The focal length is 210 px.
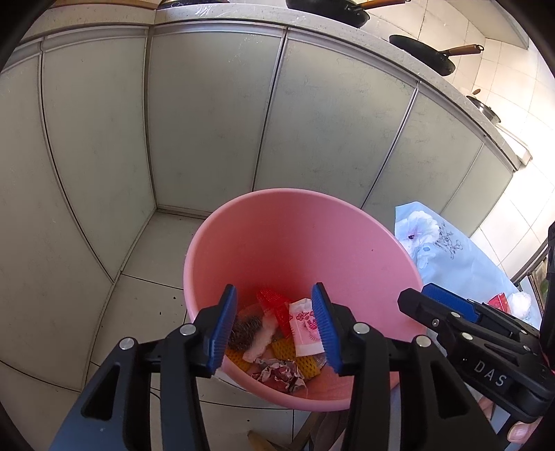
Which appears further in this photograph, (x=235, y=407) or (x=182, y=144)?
(x=182, y=144)

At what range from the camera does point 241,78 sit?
1.463ft

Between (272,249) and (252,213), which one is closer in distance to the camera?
(252,213)

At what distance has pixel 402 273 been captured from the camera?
202 mm

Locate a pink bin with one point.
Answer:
[294,236]

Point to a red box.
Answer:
[499,302]

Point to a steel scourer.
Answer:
[244,331]

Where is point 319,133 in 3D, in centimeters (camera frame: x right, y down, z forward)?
(12.6, -29.4, 55.8)

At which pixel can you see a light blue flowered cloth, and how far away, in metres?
(447, 249), 0.235 metres

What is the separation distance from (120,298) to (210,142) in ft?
1.848

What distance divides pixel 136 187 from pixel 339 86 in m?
0.677

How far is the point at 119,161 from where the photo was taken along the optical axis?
1.470 ft

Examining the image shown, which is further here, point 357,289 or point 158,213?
point 158,213

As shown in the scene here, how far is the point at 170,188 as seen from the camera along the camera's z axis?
0.703m

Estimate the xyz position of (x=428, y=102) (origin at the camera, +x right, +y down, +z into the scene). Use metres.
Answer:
(0.463, -0.405, 0.428)

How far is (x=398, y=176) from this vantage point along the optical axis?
0.636m

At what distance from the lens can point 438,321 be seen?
9.7cm

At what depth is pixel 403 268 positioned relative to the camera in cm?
20.3

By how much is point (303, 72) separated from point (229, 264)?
1.668ft

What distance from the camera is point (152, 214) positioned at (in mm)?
750

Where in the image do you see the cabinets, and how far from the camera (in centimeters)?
(208,115), 51.9 centimeters

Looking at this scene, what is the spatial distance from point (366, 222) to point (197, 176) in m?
0.597
